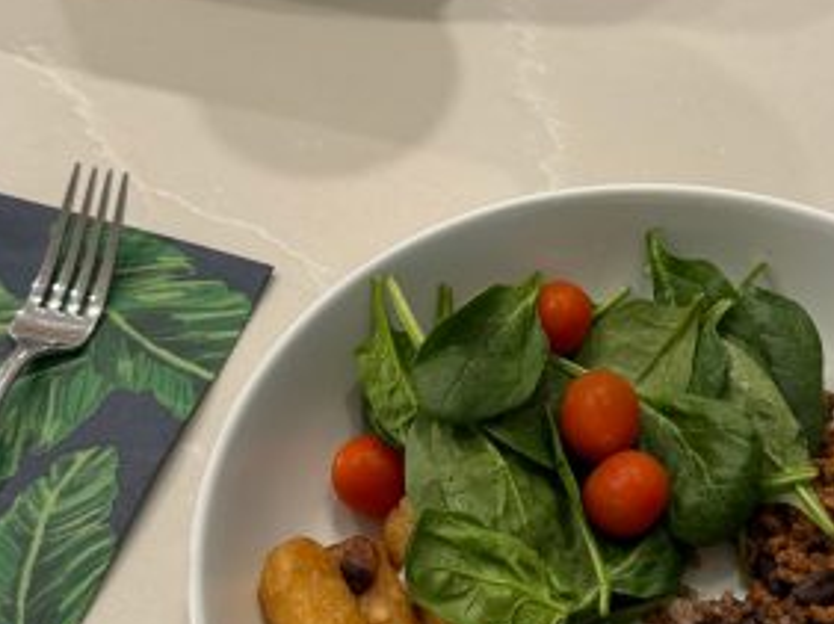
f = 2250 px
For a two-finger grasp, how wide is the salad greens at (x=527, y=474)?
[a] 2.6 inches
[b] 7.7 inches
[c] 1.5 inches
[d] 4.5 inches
[d] 4.5 inches
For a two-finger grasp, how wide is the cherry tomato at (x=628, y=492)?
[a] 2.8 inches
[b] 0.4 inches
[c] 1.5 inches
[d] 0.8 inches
[d] 0.8 inches
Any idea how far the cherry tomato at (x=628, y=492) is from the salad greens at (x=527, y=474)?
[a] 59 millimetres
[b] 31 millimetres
[b] 31 millimetres
